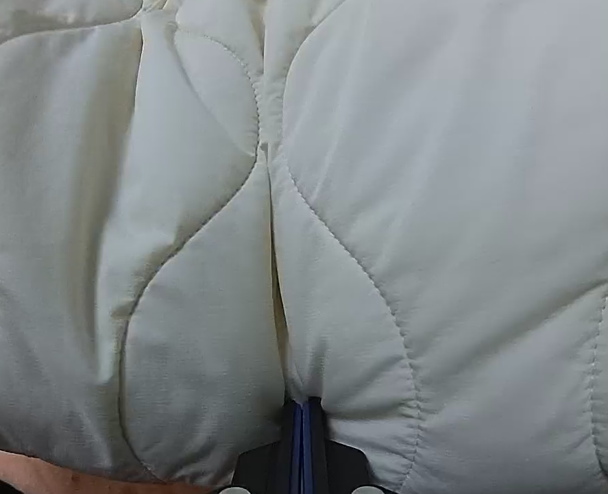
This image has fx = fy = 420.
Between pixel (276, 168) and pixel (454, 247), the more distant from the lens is pixel (276, 168).
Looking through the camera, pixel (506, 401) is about 6.8 cm away.
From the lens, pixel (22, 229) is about 8.7 cm away.
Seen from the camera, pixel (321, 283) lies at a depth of 8.9 cm.
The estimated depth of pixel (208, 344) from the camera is 9.1 cm.
